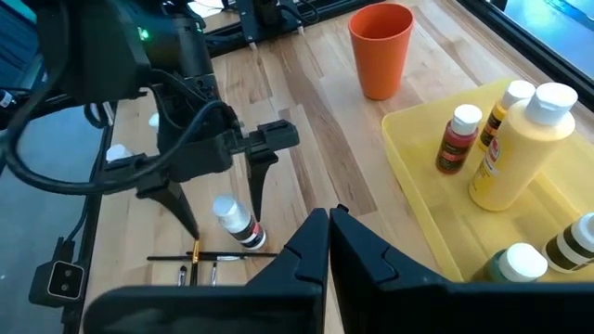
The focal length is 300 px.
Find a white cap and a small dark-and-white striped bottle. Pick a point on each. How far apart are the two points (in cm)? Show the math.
White cap: pixel (553, 100), depth ≈ 23.1 cm
Small dark-and-white striped bottle: pixel (568, 251), depth ≈ 27.7 cm
Difference in the image plane ≈ 14.1 cm
Depth difference = 27.7 - 23.1 = 4.6 cm
Straight-line distance = sqrt(difference in the image plane^2 + depth difference^2) = sqrt(14.1^2 + 4.6^2) = 14.8 cm
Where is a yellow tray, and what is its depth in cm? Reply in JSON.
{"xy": [467, 231], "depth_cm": 34.8}
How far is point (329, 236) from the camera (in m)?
0.08
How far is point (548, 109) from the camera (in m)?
0.23
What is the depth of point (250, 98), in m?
0.55
